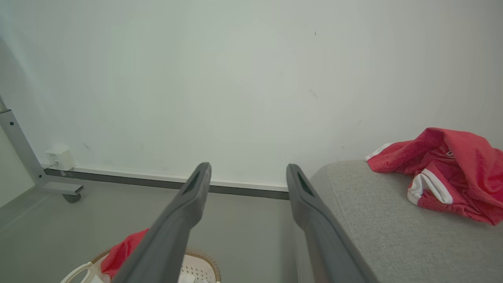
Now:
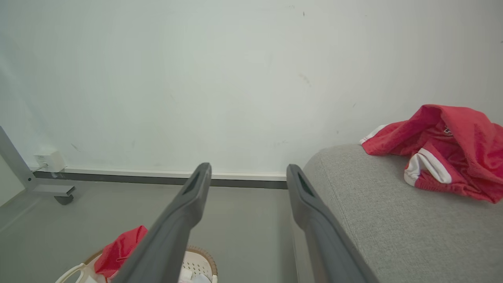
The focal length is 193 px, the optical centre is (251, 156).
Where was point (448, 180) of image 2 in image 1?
[450, 200]
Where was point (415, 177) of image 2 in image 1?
[418, 196]
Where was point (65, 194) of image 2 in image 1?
[73, 192]
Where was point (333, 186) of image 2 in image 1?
[338, 200]
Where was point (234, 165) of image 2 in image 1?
[240, 174]
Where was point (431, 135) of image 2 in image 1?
[434, 157]
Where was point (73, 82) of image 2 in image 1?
[90, 85]
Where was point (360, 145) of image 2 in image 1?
[366, 162]
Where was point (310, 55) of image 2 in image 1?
[319, 72]
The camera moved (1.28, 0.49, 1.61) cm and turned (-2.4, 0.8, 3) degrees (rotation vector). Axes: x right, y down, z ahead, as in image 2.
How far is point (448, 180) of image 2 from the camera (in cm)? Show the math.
Match in image 1: (450, 200)
Lens distortion: too large to triangulate
Depth ≈ 22.2 cm
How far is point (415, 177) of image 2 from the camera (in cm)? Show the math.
Match in image 1: (418, 196)
Lens distortion: too large to triangulate
Depth ≈ 26.0 cm
